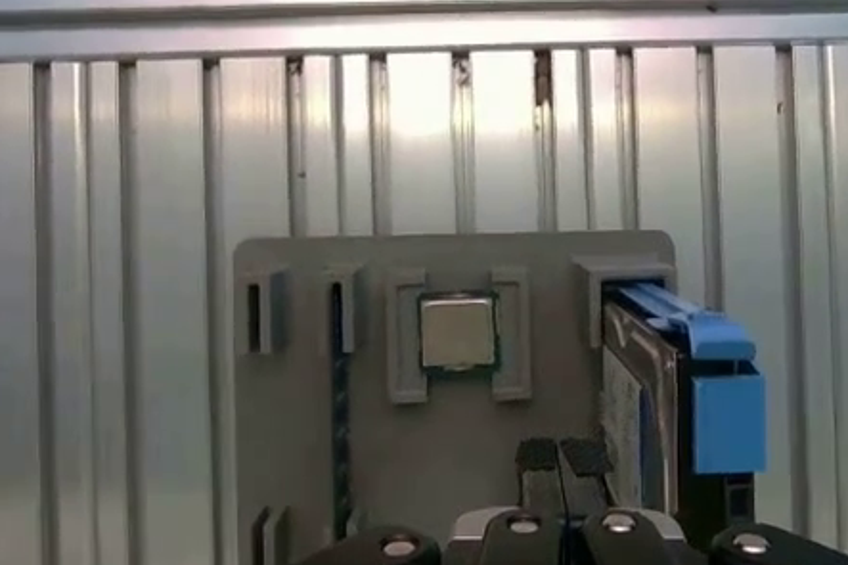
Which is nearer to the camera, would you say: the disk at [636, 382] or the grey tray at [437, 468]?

It looks like the disk is nearer.

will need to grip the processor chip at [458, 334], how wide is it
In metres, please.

About 0.034 m.

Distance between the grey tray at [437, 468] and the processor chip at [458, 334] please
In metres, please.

My estimate is 0.066 m.

